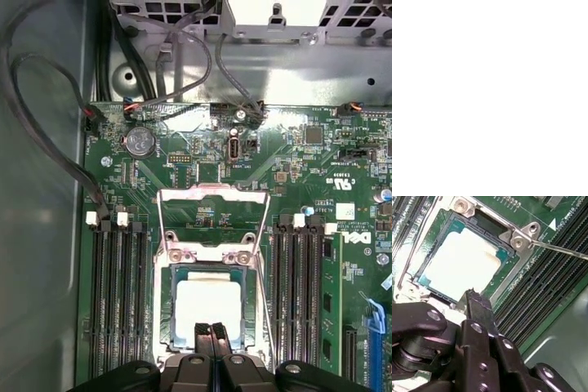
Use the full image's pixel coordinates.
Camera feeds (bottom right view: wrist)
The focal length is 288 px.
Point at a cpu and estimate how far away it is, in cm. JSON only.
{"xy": [460, 261], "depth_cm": 19.7}
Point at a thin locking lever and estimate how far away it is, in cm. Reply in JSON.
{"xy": [572, 252], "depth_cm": 19.9}
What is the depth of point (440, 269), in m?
0.201
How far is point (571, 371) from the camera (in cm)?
19.8
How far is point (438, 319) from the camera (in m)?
0.117
